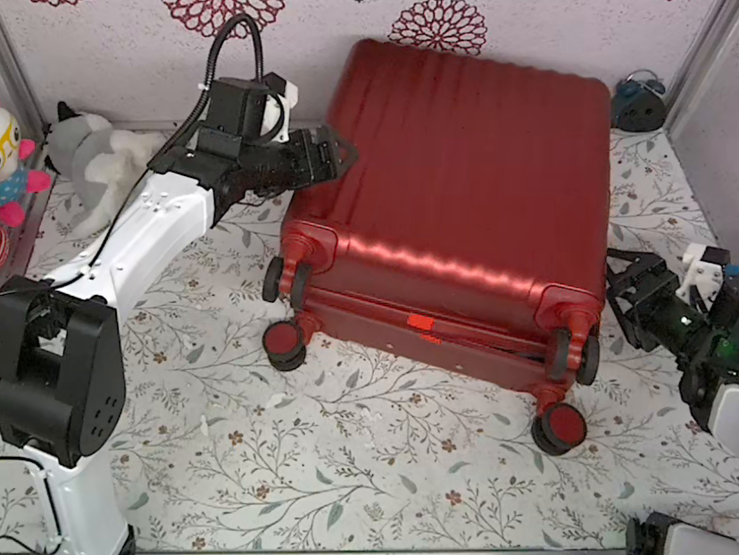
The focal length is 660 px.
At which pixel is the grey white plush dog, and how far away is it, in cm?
(84, 148), 107.6 cm
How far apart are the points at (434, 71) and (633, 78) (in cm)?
47.1
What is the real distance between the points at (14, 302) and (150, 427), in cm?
45.5
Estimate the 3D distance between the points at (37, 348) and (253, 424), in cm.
41.8
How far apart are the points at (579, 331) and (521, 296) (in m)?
0.072
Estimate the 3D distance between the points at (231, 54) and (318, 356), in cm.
54.1
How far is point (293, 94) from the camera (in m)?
0.843
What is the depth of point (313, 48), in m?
1.158
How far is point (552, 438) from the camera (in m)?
0.835
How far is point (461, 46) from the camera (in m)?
1.167
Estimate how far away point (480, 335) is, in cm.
82.0
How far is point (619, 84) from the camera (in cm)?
122.1
